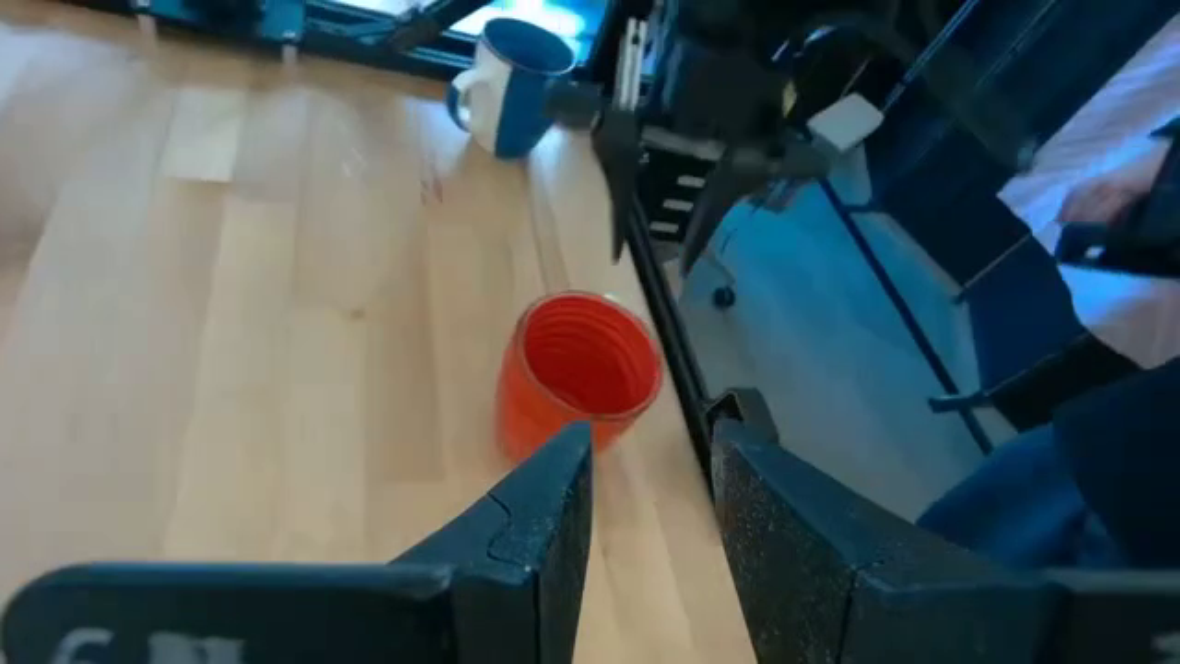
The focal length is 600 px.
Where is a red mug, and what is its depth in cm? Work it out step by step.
Location: (576, 375)
Endpoints: (499, 383), (661, 359)
Span in pixels = sqrt((661 - 499)^2 + (383 - 359)^2) = 164 px
Real span: about 9.6 cm
Depth = focal length * real span / span in pixels = 600 * 9.6 / 164 = 35.1 cm
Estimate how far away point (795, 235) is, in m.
2.339
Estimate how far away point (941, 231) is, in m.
2.462
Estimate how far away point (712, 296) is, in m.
1.913
